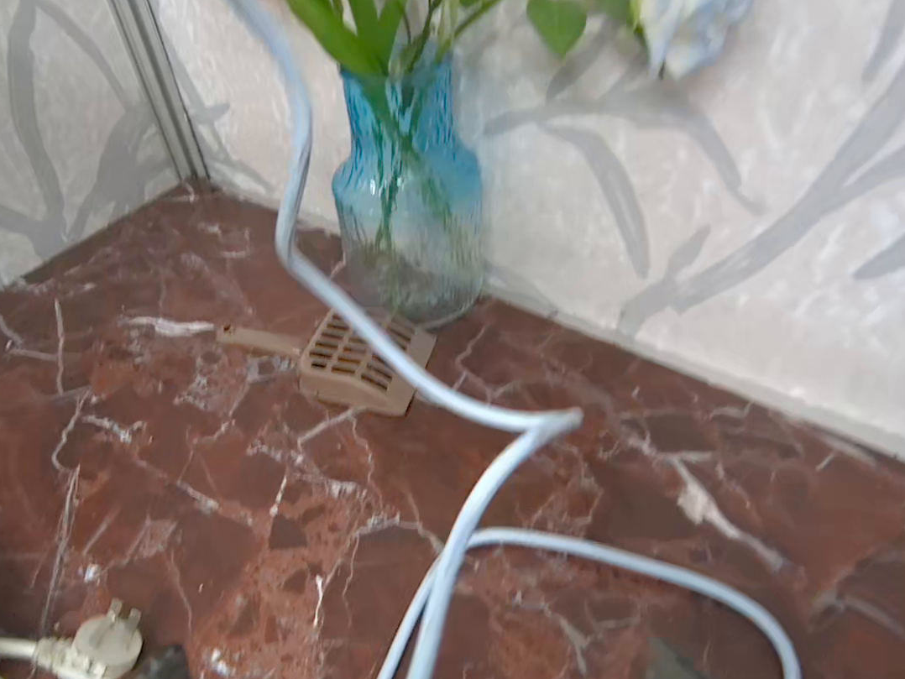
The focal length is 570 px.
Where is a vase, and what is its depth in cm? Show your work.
Pixel: (406, 185)
Endpoints: (394, 77), (424, 326)
Size in pixels = √((424 − 394)² + (326 − 77)²) = 251 px
True size ≈ 18.8 cm
Distance = focal length × true size / size in pixels = 570 × 18.8 / 251 = 42.7 cm
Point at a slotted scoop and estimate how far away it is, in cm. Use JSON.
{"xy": [344, 374], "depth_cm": 43.7}
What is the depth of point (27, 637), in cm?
34.4
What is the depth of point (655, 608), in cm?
32.2
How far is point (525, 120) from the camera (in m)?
0.448
